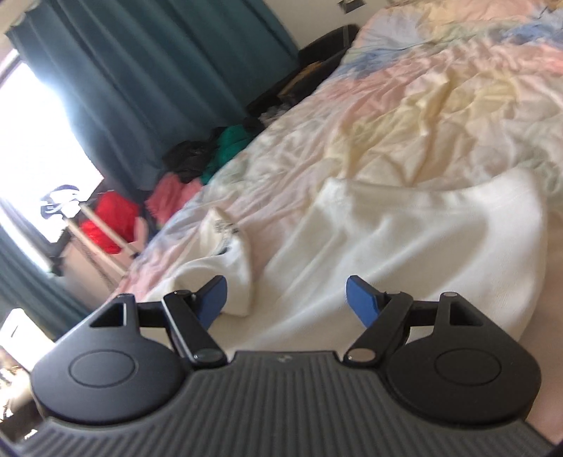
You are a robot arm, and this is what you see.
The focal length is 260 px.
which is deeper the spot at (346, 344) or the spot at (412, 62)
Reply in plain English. The farther one is the spot at (412, 62).
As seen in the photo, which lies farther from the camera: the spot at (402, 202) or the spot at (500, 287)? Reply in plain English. The farther one is the spot at (402, 202).
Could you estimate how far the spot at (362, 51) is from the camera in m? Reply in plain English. Maybe 0.729 meters.
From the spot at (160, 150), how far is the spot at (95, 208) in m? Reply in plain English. approx 0.533 meters
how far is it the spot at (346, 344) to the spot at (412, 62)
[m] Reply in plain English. Estimated: 0.620 meters.
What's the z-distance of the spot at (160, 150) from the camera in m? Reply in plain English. 1.389 meters or so.
